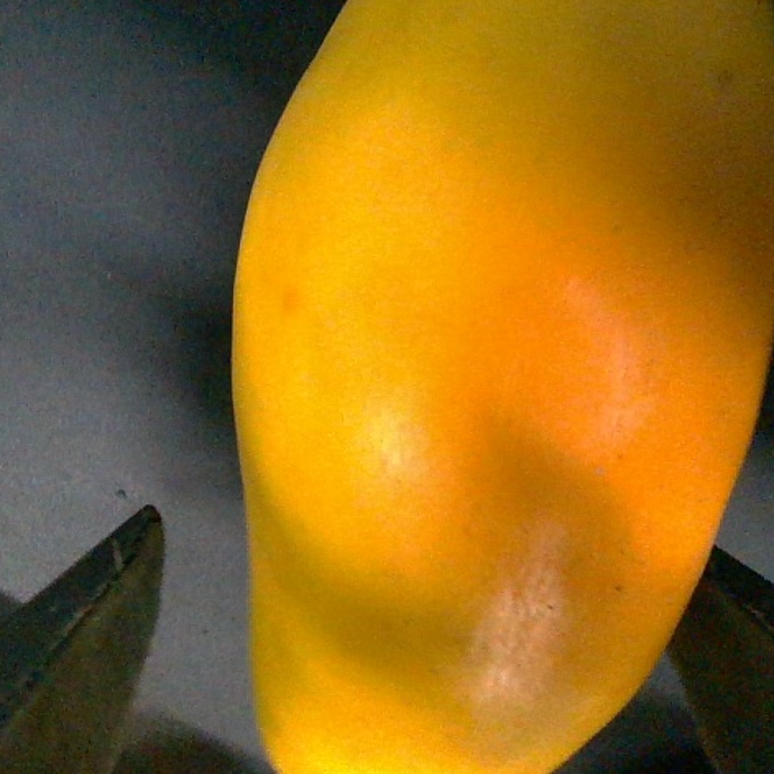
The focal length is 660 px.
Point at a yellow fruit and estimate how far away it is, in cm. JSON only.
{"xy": [511, 265], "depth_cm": 5.8}
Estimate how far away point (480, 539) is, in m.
0.064
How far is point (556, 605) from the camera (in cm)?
6.7
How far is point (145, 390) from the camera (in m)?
0.111
